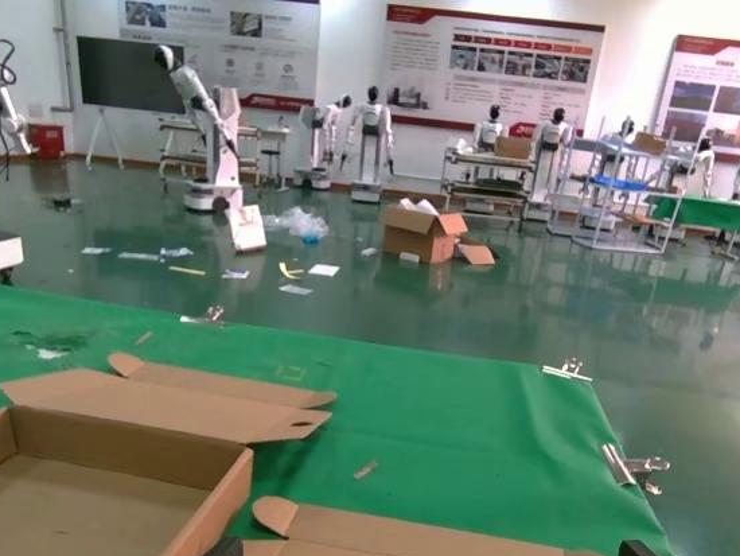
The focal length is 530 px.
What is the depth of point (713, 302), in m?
4.389
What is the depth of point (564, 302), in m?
3.921
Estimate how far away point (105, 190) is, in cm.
589.9
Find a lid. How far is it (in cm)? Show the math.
Location: (129, 366)
Edge pixels: (111, 363), (328, 403)
Size in the image = √((328 - 111)² + (403 - 363)²) = 221 px
True size ≈ 29.3 cm
Depth = focal length × true size / size in the image = 530 × 29.3 / 221 = 70.3 cm
